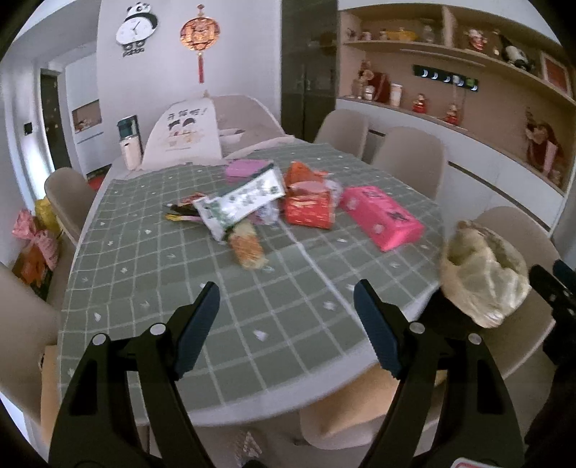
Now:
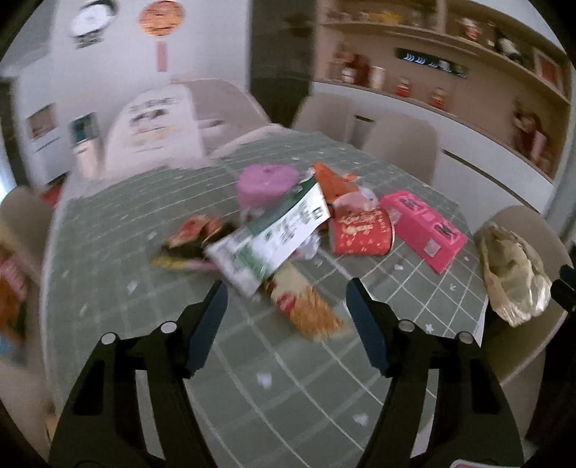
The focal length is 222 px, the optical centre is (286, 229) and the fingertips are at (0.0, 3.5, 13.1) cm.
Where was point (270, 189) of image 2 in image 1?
[243, 172]
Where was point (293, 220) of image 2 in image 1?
[253, 192]
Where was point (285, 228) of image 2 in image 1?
[246, 197]
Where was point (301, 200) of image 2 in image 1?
[259, 178]
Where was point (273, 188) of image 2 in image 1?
[245, 172]
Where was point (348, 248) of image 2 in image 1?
[295, 218]
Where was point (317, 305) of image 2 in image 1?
[251, 243]
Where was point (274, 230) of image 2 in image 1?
[237, 196]
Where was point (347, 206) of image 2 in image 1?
[304, 189]
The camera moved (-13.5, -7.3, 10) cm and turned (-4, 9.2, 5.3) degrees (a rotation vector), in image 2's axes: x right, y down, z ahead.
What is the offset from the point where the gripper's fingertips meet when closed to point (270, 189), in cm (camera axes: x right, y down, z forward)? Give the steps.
Same point in image 1: (243, 172)
Lens distortion: small
Without the rotation = (243, 172) rotated by (4, -9.2, -5.3) degrees = (197, 158)
Disparity in x = 197 - 270 = -73 px
Pixels from centre = 197 - 286 = -89 px
Depth = (focal length * move right - pixels from centre * move ahead) / disparity = (222 * (-13.5) - (-89) * 10) / (-73) = (-2997 - (-890)) / (-73) = -2107 / (-73) = 28.9 cm
Right of the camera: about -2.1 cm
Down from the camera: about -5.4 cm
From the fingertips = (right, down, depth) - fingertips = (-2.1, -5.4, 28.9) - (0.0, 3.5, 13.1) = (-2.1, -8.9, 15.8) cm
Between the fingers? no
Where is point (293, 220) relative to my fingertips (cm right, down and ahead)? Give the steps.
Same point in image 1: (253, 192)
Lens distortion: small
Without the rotation = (253, 192) rotated by (4, -9.2, -5.3) degrees = (210, 179)
Disparity in x = 210 - 293 = -83 px
Pixels from centre = 210 - 286 = -76 px
Depth = (focal length * move right - pixels from centre * move ahead) / disparity = (222 * (-13.5) - (-76) * 10) / (-83) = (-2997 - (-760)) / (-83) = -2237 / (-83) = 27.0 cm
Right of the camera = (x - centre x) * depth / focal length = (293 - 286) * 27.0 / 222 = 0.9 cm
Down from the camera = (y - centre y) * depth / focal length = (220 - 229) * 27.0 / 222 = -1.1 cm
From the fingertips = (right, down, depth) - fingertips = (0.9, -1.1, 27.0) - (0.0, 3.5, 13.1) = (0.9, -4.6, 13.9) cm
Between the fingers? no
